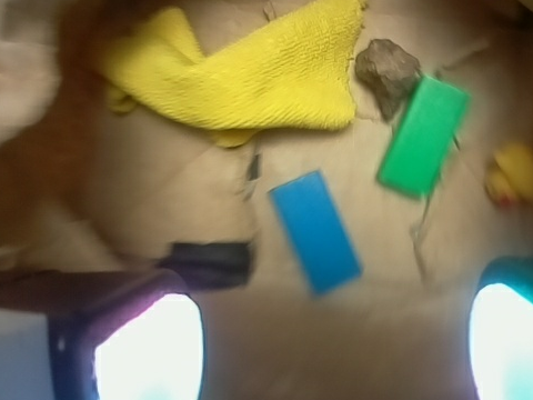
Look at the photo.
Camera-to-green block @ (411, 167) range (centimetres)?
19.5
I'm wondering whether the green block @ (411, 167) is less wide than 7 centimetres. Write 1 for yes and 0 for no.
1
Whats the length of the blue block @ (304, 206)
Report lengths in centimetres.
6.0
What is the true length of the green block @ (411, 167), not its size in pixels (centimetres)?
6.1
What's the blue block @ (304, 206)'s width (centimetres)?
2.9
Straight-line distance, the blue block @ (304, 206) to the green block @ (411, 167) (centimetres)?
6.0
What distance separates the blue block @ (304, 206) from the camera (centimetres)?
19.3
